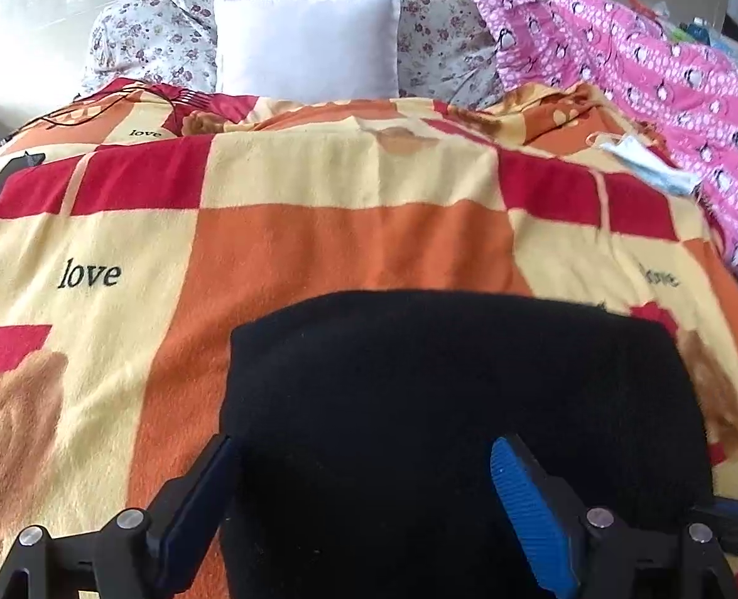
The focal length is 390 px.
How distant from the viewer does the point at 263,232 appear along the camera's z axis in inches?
9.93

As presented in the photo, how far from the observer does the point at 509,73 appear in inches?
31.49

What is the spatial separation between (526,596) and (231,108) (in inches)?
29.98

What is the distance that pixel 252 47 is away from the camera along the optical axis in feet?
2.063

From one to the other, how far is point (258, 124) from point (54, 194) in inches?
17.04

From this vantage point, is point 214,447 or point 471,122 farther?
point 471,122

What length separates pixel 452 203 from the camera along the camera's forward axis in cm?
28.6

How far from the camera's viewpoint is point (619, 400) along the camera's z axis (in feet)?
0.442

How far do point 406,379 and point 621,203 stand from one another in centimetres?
34.5

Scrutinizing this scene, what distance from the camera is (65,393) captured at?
6.18 inches

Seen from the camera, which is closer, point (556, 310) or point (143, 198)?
point (556, 310)

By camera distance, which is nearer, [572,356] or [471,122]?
[572,356]

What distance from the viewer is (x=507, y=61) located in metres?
0.782

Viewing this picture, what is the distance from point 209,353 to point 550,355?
163mm

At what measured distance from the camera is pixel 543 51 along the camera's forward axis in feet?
2.586

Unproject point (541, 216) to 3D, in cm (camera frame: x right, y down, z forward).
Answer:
(15.0, -7.5, 31.1)

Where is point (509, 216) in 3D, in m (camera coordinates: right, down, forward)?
(0.113, -0.068, 0.294)

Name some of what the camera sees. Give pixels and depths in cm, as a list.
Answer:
- black pants (448, 459): 12.2 cm
- white pillow (307, 44): 63.8 cm
- face mask (645, 166): 44.3 cm
